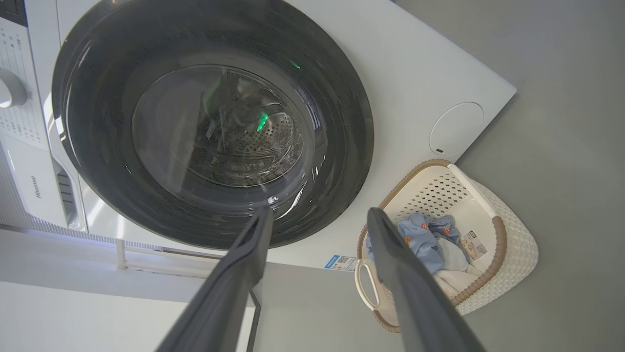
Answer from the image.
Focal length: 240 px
### What is the depth value of the point at column 172, row 175 in centimeters? No need to be exact. Format: JSON
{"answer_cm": 43}

### If you measured from the camera, would the point at column 448, row 209 or the point at column 359, row 110 be closer? Format: JSON
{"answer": "point at column 359, row 110"}

### Measured from the camera, is the point at column 432, row 203 farther than the point at column 406, row 32? Format: JSON
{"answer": true}

### How far is the point at column 529, row 225 from me, looking through this camera in centimeters? No need to be exact. Format: JSON
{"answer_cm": 36}

### what is distance of the point at column 390, row 48 to the camera
Report lengths in centimeters. No need to be exact. Format: JSON
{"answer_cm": 33}

